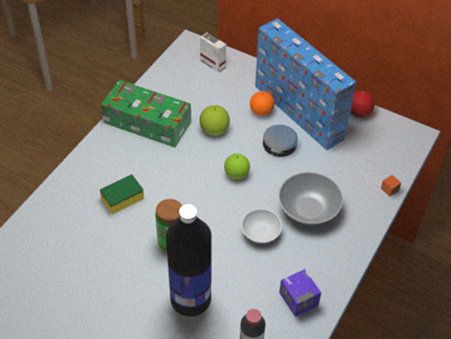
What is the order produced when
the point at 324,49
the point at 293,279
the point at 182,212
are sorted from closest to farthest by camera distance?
the point at 182,212 < the point at 293,279 < the point at 324,49

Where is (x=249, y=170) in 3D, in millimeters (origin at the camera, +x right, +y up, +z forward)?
(56, -3, 1859)

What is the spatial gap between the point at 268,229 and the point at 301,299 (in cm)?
22.5

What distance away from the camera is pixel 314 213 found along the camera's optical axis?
5.944 ft

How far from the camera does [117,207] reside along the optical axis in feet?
5.889

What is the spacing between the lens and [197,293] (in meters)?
1.573

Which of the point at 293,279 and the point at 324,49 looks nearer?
the point at 293,279

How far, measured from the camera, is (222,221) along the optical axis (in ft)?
5.899

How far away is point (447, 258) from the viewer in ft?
8.687

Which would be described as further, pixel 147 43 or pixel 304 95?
pixel 147 43

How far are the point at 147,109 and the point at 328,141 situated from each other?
450mm

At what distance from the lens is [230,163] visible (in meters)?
1.841

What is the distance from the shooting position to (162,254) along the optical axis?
68.40 inches

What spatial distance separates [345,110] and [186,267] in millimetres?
614

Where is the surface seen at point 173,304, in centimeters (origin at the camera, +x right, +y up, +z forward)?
(-10.8, -28.1, 163.4)

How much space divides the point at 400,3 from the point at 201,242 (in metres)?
0.954

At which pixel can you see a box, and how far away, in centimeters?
(299,292), 161.9 centimeters

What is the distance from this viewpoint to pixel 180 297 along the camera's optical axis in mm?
1588

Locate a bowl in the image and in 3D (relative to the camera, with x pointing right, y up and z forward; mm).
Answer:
(261, 225), at (83, -128, 1787)
